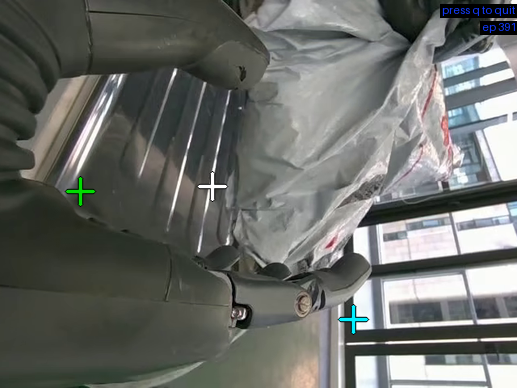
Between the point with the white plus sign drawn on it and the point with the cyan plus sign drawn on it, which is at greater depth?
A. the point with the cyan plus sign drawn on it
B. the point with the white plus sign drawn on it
A.
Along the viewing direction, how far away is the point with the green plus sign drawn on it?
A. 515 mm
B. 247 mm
B.
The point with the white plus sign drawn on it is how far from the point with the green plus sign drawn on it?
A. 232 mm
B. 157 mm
B.
